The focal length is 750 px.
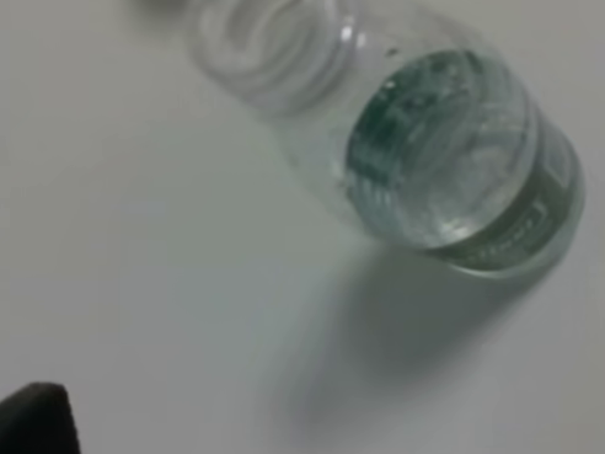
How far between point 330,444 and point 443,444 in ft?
0.156

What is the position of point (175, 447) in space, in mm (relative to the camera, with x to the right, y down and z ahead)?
(-56, 98, 334)

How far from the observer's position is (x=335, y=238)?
1.028 ft

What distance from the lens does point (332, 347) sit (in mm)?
302

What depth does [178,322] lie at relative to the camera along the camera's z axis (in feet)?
1.143

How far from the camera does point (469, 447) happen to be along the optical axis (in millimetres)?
263

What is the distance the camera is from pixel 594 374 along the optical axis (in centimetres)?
24.6

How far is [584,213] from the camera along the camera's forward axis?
10.20 inches

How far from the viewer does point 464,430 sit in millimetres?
266

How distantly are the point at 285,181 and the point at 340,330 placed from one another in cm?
7.3

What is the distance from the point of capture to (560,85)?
0.275 metres

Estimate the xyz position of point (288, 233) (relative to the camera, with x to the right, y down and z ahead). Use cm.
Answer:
(-0.6, 0.3, 32.7)

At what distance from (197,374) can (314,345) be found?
0.062 metres

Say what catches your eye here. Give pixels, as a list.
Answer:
- bottle [423,135]

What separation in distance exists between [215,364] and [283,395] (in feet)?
0.128
